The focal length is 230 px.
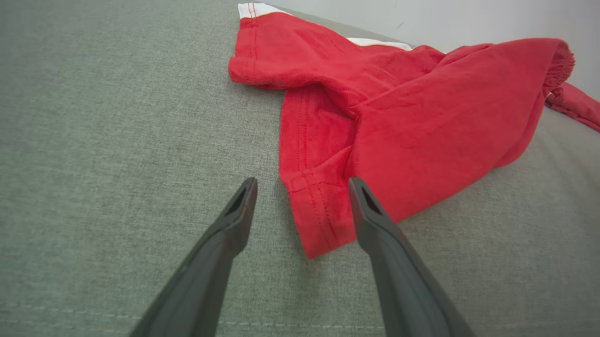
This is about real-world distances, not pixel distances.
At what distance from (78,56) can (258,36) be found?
5.50 inches

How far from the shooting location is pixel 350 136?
0.535 ft

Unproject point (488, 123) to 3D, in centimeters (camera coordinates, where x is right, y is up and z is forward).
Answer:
(14.6, 4.1, 17.0)

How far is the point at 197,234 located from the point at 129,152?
0.209 ft

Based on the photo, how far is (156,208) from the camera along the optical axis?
11.7 centimetres

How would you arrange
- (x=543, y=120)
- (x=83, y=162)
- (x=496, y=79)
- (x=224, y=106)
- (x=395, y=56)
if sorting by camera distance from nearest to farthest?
(x=83, y=162) < (x=224, y=106) < (x=496, y=79) < (x=395, y=56) < (x=543, y=120)

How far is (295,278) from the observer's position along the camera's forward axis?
0.115 metres

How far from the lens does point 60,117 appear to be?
0.419ft

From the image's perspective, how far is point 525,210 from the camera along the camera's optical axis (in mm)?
173

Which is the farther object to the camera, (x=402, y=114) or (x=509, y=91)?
(x=509, y=91)

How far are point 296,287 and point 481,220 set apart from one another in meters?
0.141

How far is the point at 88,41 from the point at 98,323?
202 millimetres

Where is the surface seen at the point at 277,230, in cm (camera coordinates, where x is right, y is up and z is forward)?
(-1.2, -3.0, 12.3)

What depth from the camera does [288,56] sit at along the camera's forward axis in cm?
18.6

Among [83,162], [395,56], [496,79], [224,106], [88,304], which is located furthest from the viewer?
[395,56]

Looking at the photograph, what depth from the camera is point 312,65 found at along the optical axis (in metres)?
0.182

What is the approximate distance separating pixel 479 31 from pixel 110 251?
31.29 inches

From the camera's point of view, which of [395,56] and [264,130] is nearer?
[264,130]

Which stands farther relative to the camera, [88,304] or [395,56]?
[395,56]

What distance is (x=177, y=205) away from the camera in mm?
119

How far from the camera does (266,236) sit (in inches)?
4.76

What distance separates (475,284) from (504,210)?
72 millimetres

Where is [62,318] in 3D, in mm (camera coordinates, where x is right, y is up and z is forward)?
(-99, -60, 87)
